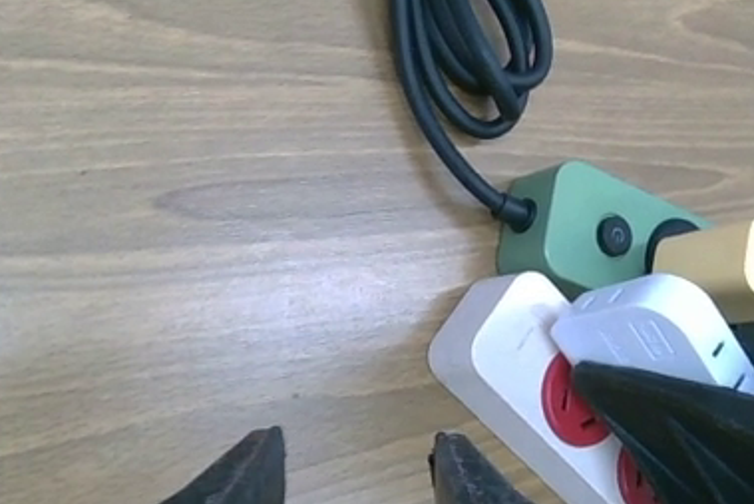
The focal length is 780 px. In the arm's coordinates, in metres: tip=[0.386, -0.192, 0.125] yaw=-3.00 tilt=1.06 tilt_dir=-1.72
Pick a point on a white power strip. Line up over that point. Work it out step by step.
White power strip: at (492, 353)
Going straight down, the gripper lands at: (215, 444)
Offset right in the image ≈ 0.086 m
Offset up in the image ≈ 0.030 m
Image right, in the arm's axes = (cos(yaw), sin(yaw)) = (cos(-3.00), sin(-3.00)) = (-0.990, -0.141)
Image up, in the arm's axes = (-sin(yaw), cos(yaw)) = (0.141, -0.990)
Move = offset right × image right + offset up × image up = 0.086 × (-0.990, -0.141) + 0.030 × (0.141, -0.990) = (-0.081, -0.042) m
Goal = tip + move = (0.386, -0.192) + (-0.081, -0.042) = (0.305, -0.234) m
Length of the move = √((-0.081)² + (-0.042)²) = 0.091 m
Lined up to begin with (within 0.02 m)? 0.091 ≥ 0.02, so no
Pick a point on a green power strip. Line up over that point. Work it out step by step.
Green power strip: at (593, 228)
Going straight down, the gripper lands at: (215, 444)
Offset right in the image ≈ 0.131 m
Offset up in the image ≈ 0.078 m
Image right, in the arm's axes = (cos(yaw), sin(yaw)) = (cos(-3.00), sin(-3.00)) = (-0.990, -0.141)
Image up, in the arm's axes = (-sin(yaw), cos(yaw)) = (0.141, -0.990)
Move = offset right × image right + offset up × image up = 0.131 × (-0.990, -0.141) + 0.078 × (0.141, -0.990) = (-0.119, -0.096) m
Goal = tip + move = (0.386, -0.192) + (-0.119, -0.096) = (0.267, -0.288) m
Length of the move = √((-0.119)² + (-0.096)²) = 0.153 m
Lined up to begin with (within 0.02 m)? 0.153 ≥ 0.02, so no
